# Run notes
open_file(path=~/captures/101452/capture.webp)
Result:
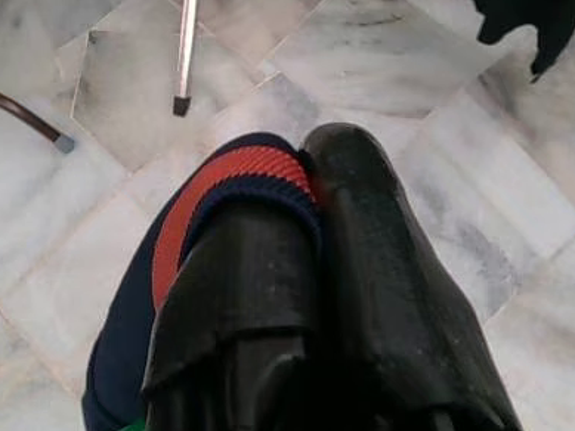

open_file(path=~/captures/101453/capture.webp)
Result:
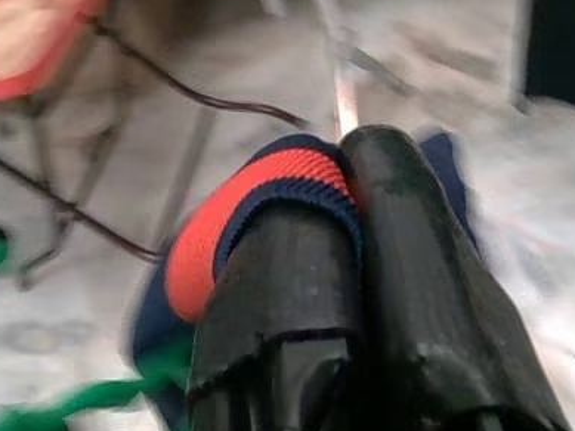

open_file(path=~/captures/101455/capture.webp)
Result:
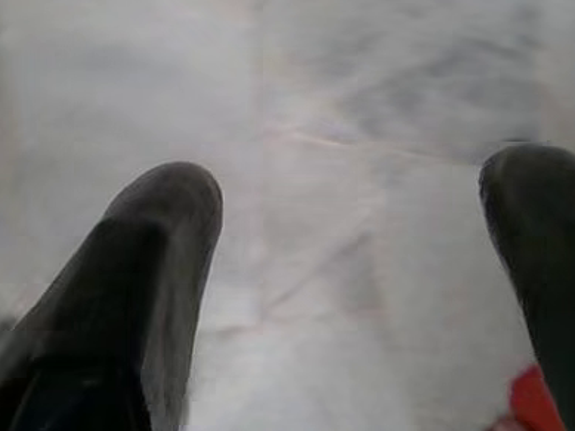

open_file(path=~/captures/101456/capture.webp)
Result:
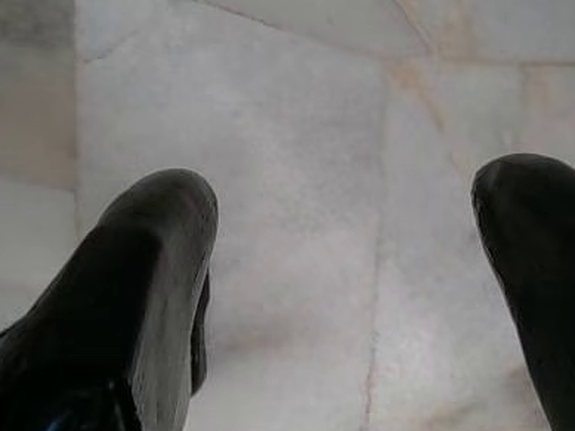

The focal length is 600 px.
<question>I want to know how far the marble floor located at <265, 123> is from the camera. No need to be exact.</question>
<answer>65 centimeters.</answer>
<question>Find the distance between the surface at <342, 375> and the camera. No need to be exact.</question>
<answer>71 centimeters.</answer>
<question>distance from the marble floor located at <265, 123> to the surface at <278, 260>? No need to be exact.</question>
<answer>15 centimeters.</answer>
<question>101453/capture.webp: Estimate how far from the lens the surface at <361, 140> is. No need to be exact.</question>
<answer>8 centimeters.</answer>
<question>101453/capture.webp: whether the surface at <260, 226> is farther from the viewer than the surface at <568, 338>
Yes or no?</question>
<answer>No.</answer>
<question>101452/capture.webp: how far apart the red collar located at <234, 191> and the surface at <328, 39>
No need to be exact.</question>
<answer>112 centimeters.</answer>
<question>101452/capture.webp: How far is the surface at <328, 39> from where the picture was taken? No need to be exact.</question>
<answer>113 centimeters.</answer>
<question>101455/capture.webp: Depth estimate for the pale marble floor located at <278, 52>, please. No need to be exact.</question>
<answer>69 centimeters.</answer>
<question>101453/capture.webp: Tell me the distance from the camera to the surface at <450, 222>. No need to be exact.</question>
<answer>7 centimeters.</answer>
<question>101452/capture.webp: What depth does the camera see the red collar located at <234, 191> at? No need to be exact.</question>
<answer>7 centimeters.</answer>
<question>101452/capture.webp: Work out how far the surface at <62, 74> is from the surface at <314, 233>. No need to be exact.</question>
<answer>112 centimeters.</answer>
